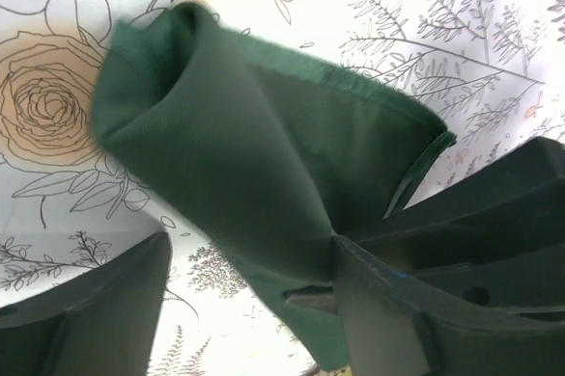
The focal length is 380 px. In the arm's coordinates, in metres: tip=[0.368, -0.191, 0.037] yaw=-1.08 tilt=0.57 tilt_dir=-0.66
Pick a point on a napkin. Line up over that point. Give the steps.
Napkin: pixel (281, 150)
Spot straight below the gripper: (247, 243)
Offset right in the picture ~ 0.015 m
Offset up in the picture ~ 0.037 m
Picture right, in the arm's axes = (cos(yaw), sin(yaw)) = (cos(-1.08), sin(-1.08)) = (0.471, -0.882)
Picture up, in the arm's axes = (-sin(yaw), cos(yaw)) = (0.882, 0.471)
Move = offset right * picture right + offset up * picture up = 0.015 * (0.471, -0.882) + 0.037 * (0.882, 0.471) = (0.040, 0.004) m
Goal = tip + move = (0.368, -0.191) + (0.040, 0.004) = (0.408, -0.187) m
Distance to move = sqrt(0.040**2 + 0.004**2) = 0.040 m
Lined up before the move (within 0.02 m)? 0.040 >= 0.02, so no
